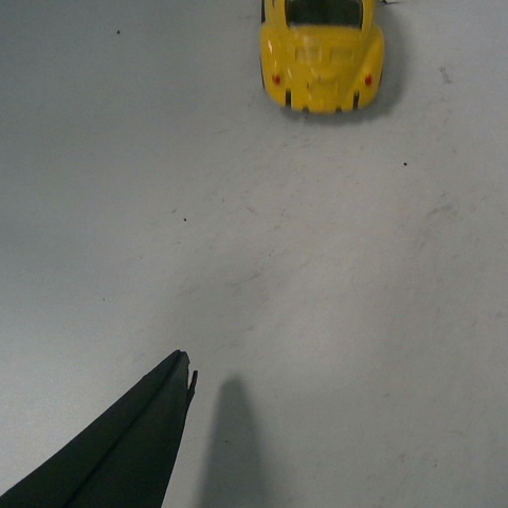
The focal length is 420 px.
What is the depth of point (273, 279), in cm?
13.1
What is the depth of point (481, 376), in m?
0.12
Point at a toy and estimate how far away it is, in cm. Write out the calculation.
Position in the image: (321, 44)
Opposite edges: (260, 56), (383, 56)
Apparent size = 383 - 260 = 123 px
Real size: about 4.3 cm
Depth = focal length * real size / apparent size = 420 * 4.3 / 123 = 14.7 cm
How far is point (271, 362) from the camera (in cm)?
12.0
